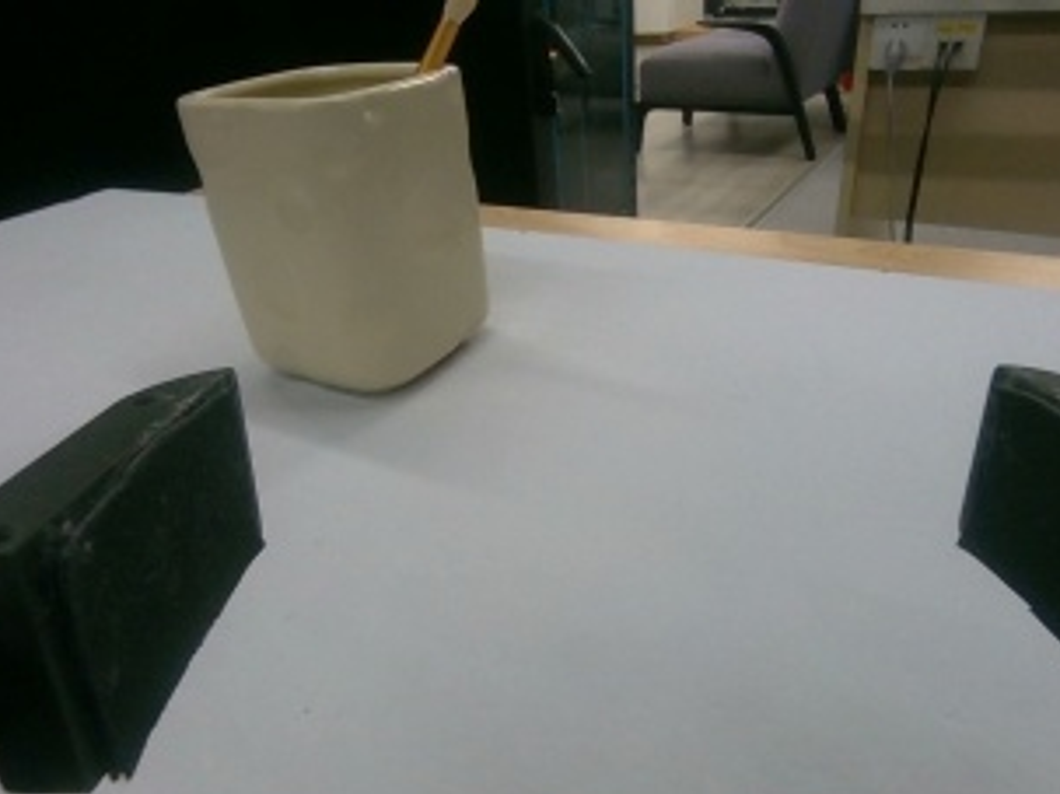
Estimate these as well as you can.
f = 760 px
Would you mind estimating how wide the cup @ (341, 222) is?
97 mm
